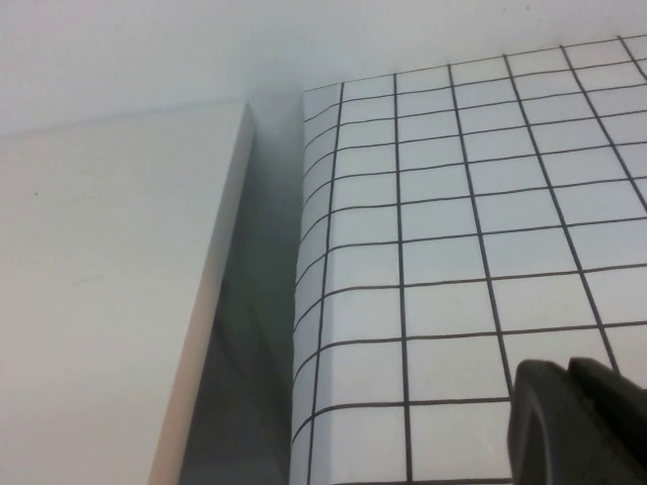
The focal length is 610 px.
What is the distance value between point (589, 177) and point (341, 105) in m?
0.24

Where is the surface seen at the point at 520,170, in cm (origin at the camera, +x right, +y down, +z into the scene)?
(14.9, -6.0, 45.6)

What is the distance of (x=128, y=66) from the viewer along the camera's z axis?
0.58 m

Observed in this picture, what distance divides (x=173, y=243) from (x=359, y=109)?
221mm

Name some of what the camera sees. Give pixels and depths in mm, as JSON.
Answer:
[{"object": "white block", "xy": [102, 302], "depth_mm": 428}]

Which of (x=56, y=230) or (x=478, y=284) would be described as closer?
(x=478, y=284)

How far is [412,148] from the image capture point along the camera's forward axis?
1.656ft

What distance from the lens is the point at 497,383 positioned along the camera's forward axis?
0.33 meters

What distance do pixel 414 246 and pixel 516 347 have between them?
0.10 m

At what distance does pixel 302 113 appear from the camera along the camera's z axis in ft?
2.00

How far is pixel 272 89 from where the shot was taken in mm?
596

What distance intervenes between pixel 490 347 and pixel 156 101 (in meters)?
0.41

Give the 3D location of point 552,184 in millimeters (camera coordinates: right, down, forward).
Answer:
(165, -47, 436)

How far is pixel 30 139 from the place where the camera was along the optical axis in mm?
641

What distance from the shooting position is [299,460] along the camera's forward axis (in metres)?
0.32

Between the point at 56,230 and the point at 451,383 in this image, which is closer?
the point at 451,383

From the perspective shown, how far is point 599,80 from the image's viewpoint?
0.52 meters
